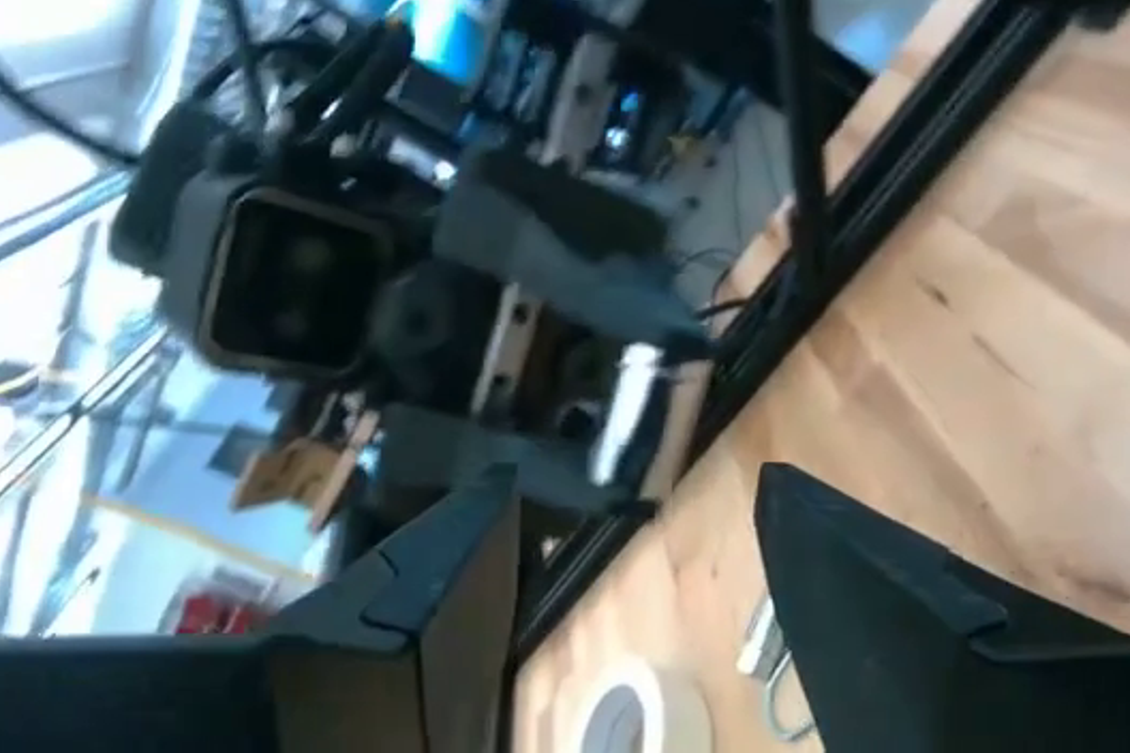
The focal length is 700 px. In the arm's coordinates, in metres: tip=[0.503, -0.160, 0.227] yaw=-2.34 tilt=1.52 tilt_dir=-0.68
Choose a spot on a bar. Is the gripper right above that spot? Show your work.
Bar: at (634, 413)
Where the gripper would land: right of the picture
Gap right in the picture ≈ 0.003 m
Gap up in the picture ≈ 0.016 m
Picture right, in the arm's axes = (cos(yaw), sin(yaw)) = (cos(-2.34), sin(-2.34)) = (-0.696, -0.718)
Picture up, in the arm's axes = (-sin(yaw), cos(yaw)) = (0.718, -0.696)
Move = gap right · picture right + gap up · picture up = 0.003 · (-0.696, -0.718) + 0.016 · (0.718, -0.696) = (0.009, -0.013) m
New position = tip + move = (0.503, -0.160) + (0.009, -0.013) = (0.512, -0.173) m
Distance to move = √(0.009² + (-0.013)²) = 0.016 m
Lined up (within 0.02 m)? 0.016 < 0.02, so yes
